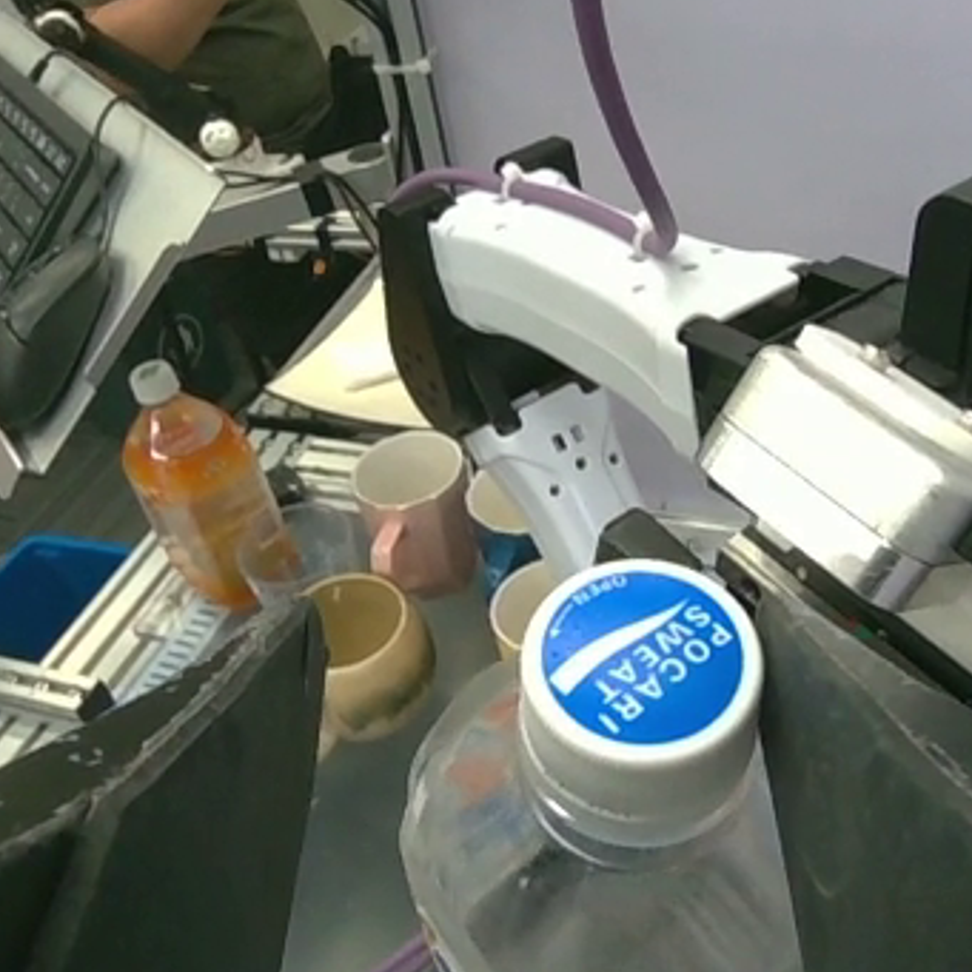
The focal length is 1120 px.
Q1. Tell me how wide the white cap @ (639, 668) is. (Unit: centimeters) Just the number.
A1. 2.6

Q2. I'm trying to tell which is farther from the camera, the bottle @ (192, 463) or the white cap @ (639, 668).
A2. bottle

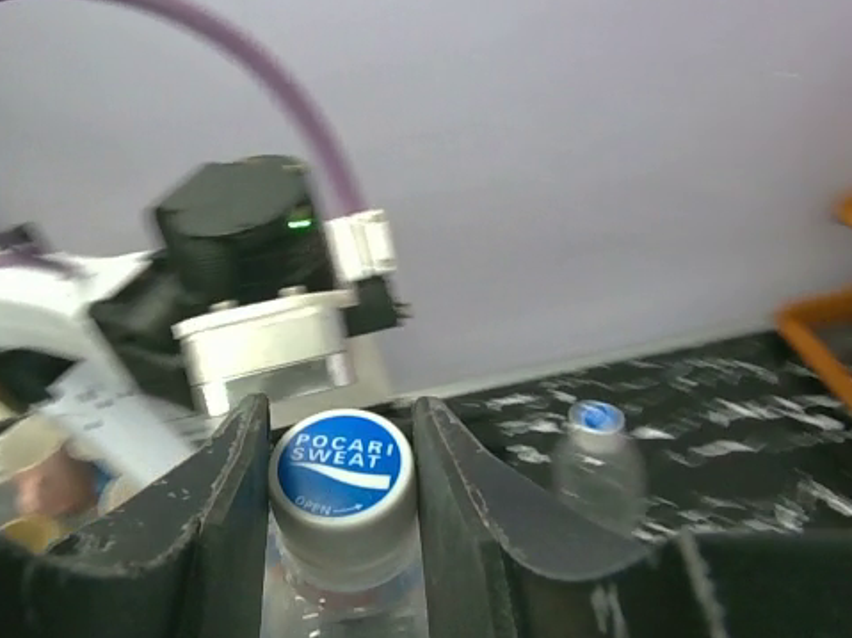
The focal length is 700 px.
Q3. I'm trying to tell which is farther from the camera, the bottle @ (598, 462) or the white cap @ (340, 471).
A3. bottle

